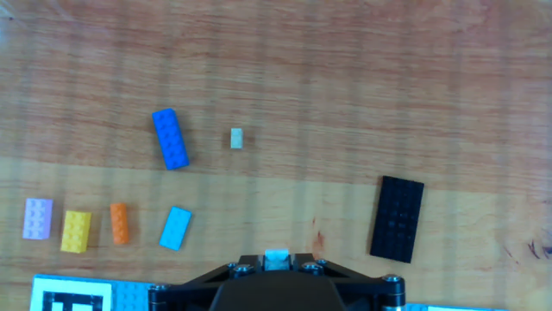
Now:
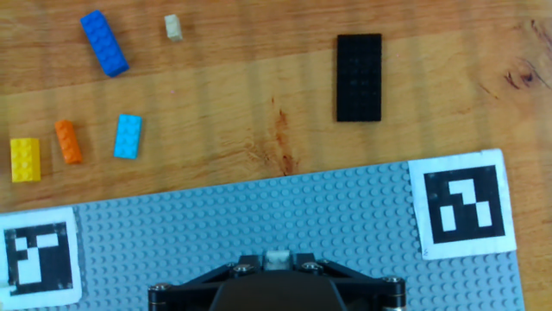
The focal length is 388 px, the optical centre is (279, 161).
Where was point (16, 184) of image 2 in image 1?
[63, 251]
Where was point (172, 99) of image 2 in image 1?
[221, 201]
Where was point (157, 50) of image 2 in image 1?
[217, 153]
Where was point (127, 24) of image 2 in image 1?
[193, 124]
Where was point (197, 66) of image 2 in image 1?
[251, 175]
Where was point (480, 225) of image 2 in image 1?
out of view
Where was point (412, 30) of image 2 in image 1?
[452, 185]
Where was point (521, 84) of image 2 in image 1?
[542, 254]
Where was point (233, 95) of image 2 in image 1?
[278, 209]
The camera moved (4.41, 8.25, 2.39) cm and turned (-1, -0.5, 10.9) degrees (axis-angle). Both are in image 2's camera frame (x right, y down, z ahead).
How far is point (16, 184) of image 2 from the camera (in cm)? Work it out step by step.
In image 1: (63, 251)
Lens distortion: small
Corrected for the turn = (63, 251) rotated by (1, 0.5, -10.9) degrees = (88, 282)
Shift in y = 282 − 184 = 98 px
Pixels from centre = 282 − 161 = 121 px
Depth = (focal length × move down − pixels from centre × move ahead) ÷ shift = (388 × 8.25 − 121 × 2.39) ÷ 98 = (3201 − 289.19) ÷ 98 = 2911.81 ÷ 98 = 29.7 cm
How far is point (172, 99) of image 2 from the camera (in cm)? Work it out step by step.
In image 1: (221, 201)
Lens distortion: small
Corrected for the turn = (221, 201) rotated by (1, 0.5, -10.9) degrees = (232, 204)
Shift in y = 204 − 99 = 105 px
Pixels from centre = 204 − 161 = 43 px
Depth = (focal length × move down − pixels from centre × move ahead) ÷ shift = (388 × 8.25 − 43 × 2.39) ÷ 105 = (3201 − 102.77) ÷ 105 = 3098.23 ÷ 105 = 29.5 cm
